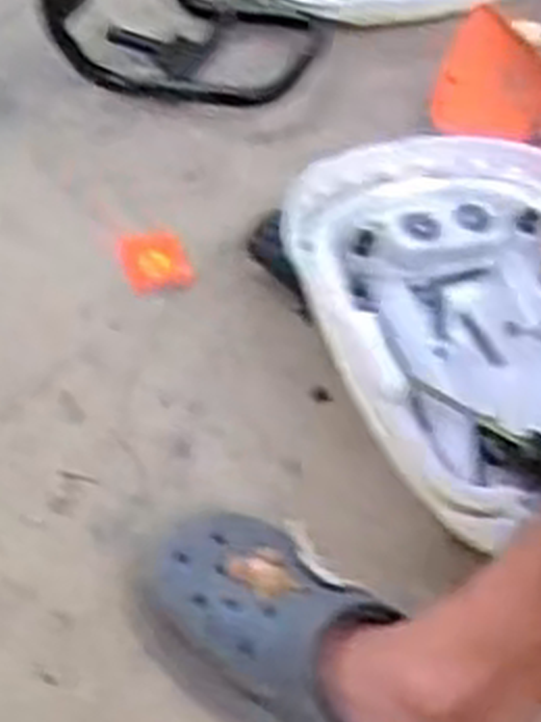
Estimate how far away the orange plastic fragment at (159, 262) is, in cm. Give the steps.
Edge pixels: (118, 262), (190, 262)
Physical size ≈ 6.0 cm
Size in pixels = 190 - 118 = 72 px
Focal length ≈ 1210 px
Depth = focal length × physical size / size in pixels = 1210 × 6.0 / 72 = 100.8 cm
